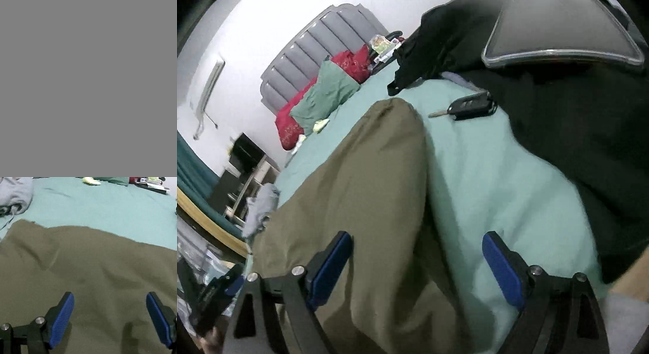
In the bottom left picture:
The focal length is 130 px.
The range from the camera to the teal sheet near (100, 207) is 51.1 cm.
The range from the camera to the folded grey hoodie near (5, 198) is 36.0 cm.
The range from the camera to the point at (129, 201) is 62.8 cm.
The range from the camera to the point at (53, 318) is 8.0 cm.
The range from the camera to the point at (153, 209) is 59.7 cm.
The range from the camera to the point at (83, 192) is 63.5 cm.
